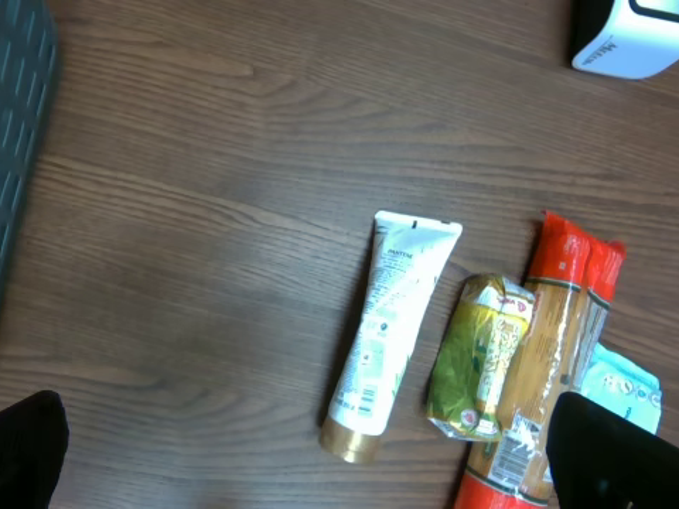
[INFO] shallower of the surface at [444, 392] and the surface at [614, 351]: surface at [444, 392]
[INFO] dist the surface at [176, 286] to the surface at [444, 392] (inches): 9.8
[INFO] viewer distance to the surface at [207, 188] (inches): 15.6
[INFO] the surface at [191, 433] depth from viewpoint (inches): 15.1
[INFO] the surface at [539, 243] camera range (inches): 17.3
